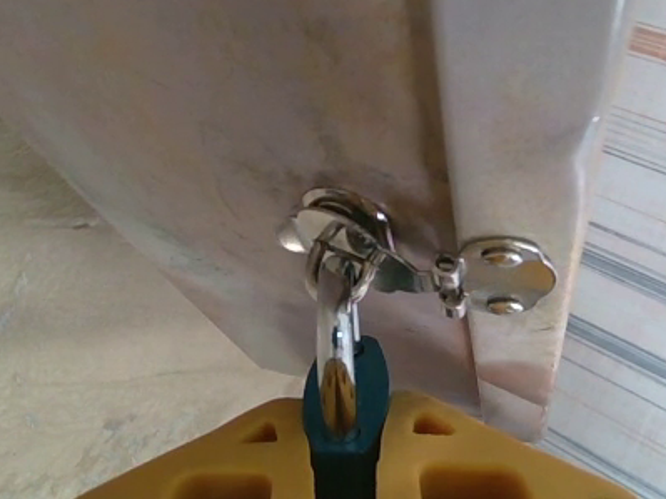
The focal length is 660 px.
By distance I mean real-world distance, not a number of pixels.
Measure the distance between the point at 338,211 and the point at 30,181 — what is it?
0.117 meters

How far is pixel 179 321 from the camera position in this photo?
255 millimetres

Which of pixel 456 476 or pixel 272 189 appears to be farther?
pixel 272 189

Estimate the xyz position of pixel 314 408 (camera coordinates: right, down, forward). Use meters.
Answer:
(-0.002, 0.019, 0.082)

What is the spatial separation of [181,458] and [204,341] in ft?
0.670

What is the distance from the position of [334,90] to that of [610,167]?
2.147ft

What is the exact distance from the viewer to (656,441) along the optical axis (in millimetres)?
636

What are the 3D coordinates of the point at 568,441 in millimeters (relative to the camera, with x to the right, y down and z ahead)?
(237, 192, 672)

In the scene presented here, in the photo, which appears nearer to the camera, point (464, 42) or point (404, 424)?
point (464, 42)

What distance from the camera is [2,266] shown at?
0.582ft

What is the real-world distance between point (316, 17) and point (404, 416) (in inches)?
1.99

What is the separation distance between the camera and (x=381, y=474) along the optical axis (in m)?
0.071

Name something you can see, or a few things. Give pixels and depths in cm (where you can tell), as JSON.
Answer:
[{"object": "tin box", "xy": [226, 12]}, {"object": "padlock", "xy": [346, 498], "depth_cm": 7.8}, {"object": "small metal hasp", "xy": [346, 232], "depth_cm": 8.8}]

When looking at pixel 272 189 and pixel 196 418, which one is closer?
pixel 272 189

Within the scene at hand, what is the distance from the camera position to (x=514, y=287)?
91 mm

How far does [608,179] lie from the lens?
0.660 meters

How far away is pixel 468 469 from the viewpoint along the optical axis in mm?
73

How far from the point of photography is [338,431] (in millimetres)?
79
